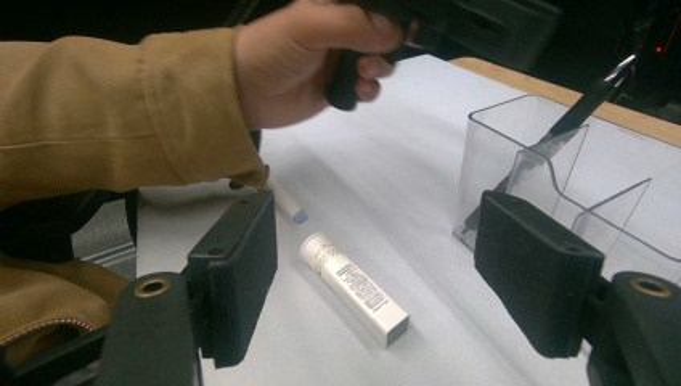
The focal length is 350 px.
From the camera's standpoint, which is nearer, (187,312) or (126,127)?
(187,312)

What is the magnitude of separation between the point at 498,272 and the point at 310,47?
0.609ft

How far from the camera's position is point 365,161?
373 millimetres

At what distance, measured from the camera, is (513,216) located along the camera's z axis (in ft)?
0.27

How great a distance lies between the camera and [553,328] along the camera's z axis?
0.07 metres

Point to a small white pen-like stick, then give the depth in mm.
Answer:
[286, 206], 305 mm

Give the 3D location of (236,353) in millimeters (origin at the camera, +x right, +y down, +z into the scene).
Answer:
(-21, 32, 69)

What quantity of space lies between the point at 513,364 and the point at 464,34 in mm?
179

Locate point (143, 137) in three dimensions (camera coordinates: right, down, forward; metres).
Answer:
(-0.139, -0.039, 0.245)

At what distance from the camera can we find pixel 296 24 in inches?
8.54

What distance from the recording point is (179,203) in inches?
13.18

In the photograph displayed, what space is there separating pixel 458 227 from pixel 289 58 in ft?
0.57

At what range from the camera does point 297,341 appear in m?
0.21

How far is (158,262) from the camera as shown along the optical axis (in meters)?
0.28

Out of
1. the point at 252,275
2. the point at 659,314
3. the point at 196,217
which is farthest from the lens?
the point at 196,217

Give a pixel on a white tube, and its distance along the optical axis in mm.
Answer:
[354, 285], 220 mm

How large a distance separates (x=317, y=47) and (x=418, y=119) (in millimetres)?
247

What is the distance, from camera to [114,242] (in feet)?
4.19

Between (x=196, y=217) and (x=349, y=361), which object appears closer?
(x=349, y=361)
